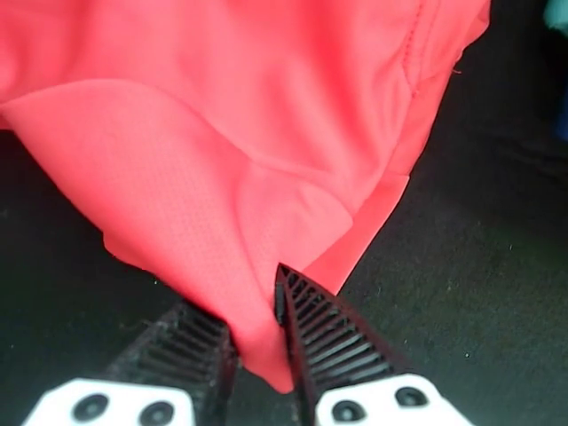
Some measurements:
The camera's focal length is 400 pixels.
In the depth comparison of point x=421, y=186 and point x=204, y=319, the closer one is point x=204, y=319.
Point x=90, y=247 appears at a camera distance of 19.1 cm.
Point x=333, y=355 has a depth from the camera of 9.0 cm.
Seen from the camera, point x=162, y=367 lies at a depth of 8.5 cm.
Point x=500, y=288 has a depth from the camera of 20.9 cm.
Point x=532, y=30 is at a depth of 18.9 cm.
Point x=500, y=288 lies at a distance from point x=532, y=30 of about 12.7 cm.
